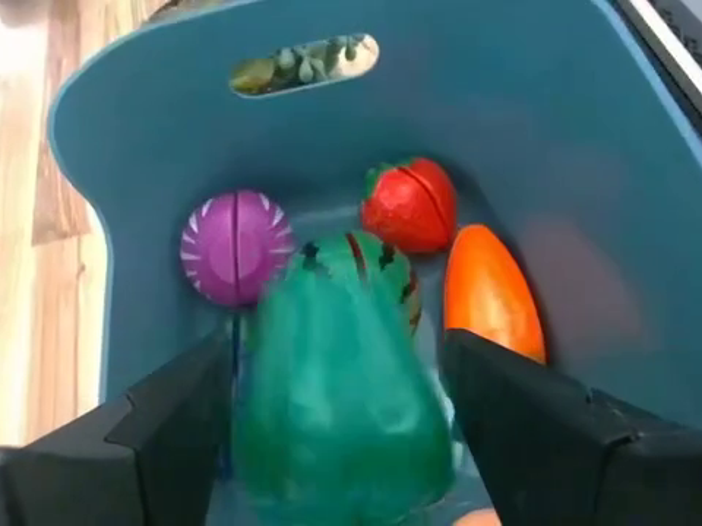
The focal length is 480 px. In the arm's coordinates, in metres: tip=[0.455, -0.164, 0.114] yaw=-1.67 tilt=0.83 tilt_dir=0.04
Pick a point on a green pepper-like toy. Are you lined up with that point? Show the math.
Green pepper-like toy: at (342, 443)
Going straight down, the gripper lands at: (340, 347)
Error right in the picture ≈ 0.002 m
Error up in the picture ≈ -0.025 m
Picture right, in the arm's axes = (cos(yaw), sin(yaw)) = (cos(-1.67), sin(-1.67)) = (-0.099, -0.995)
Picture up, in the arm's axes = (-sin(yaw), cos(yaw)) = (0.995, -0.099)
Move = error right × picture right + error up × picture up = 0.002 × (-0.099, -0.995) + (-0.025) × (0.995, -0.099) = (-0.025, 0.000) m
New position = tip + move = (0.455, -0.164) + (-0.025, 0.000) = (0.430, -0.164) m
Distance to move = √((-0.025)² + 0.000²) = 0.025 m
Lined up (within 0.02 m)? 0.025 ≥ 0.02, so no
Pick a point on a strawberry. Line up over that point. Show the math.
Strawberry: at (407, 206)
Going straight down, the gripper lands at: (340, 347)
Error right in the picture ≈ 0.028 m
Error up in the picture ≈ 0.085 m
Picture right, in the arm's axes = (cos(yaw), sin(yaw)) = (cos(-1.67), sin(-1.67)) = (-0.099, -0.995)
Picture up, in the arm's axes = (-sin(yaw), cos(yaw)) = (0.995, -0.099)
Move = error right × picture right + error up × picture up = 0.028 × (-0.099, -0.995) + 0.085 × (0.995, -0.099) = (0.082, -0.036) m
New position = tip + move = (0.455, -0.164) + (0.082, -0.036) = (0.537, -0.200) m
Distance to move = √(0.082² + (-0.036)²) = 0.090 m
Lined up to begin with (within 0.02 m)? 0.090 ≥ 0.02, so no
